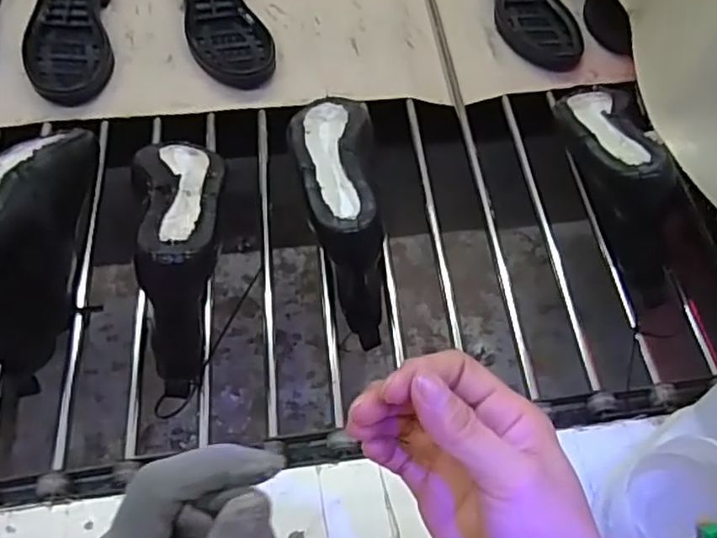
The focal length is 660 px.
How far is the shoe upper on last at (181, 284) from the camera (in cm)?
60.6
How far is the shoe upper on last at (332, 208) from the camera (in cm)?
66.6
